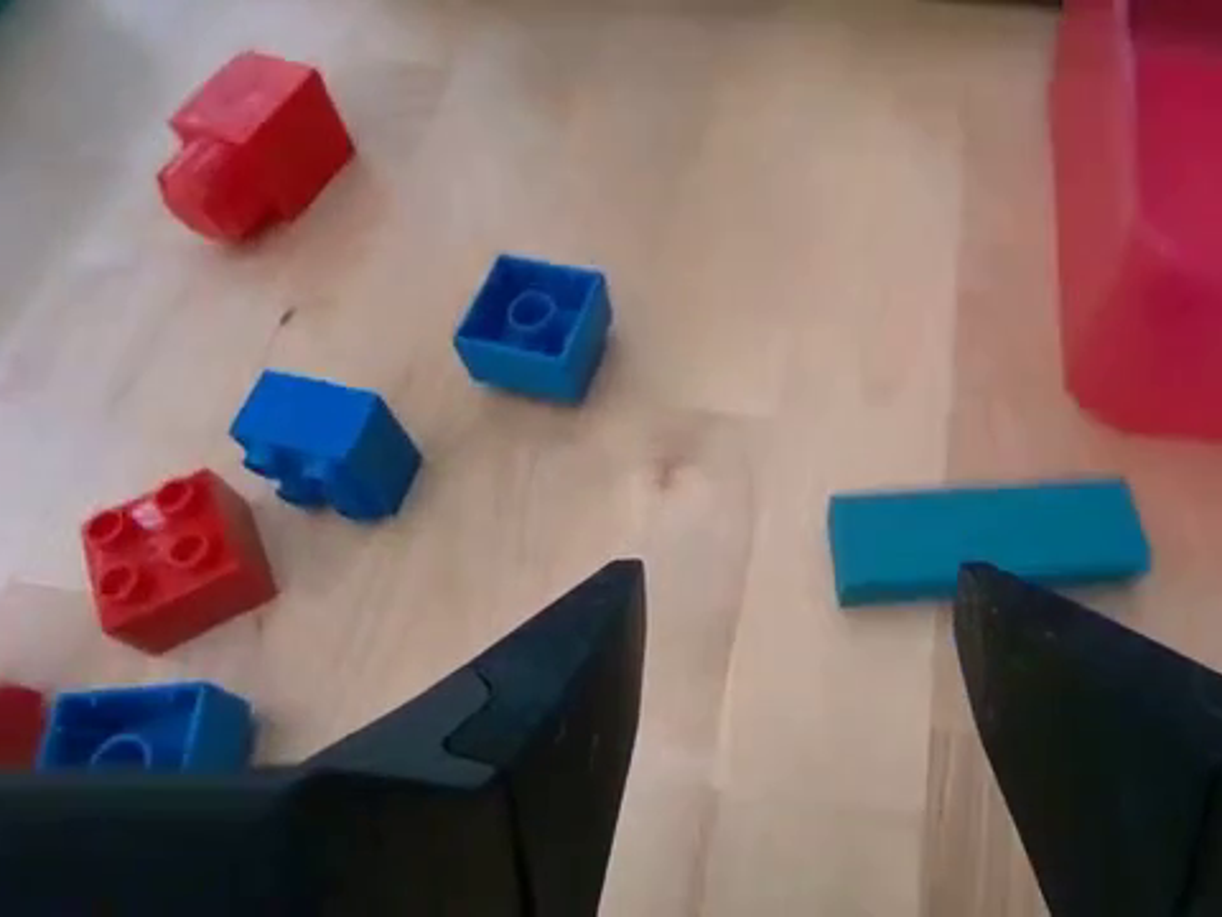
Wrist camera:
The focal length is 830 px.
Which is the more faraway one, the red brick or the teal-blue bar?
Answer: red brick
How much does the red brick measure along its longest side, in centimeters? Digits only.
Answer: 6.2
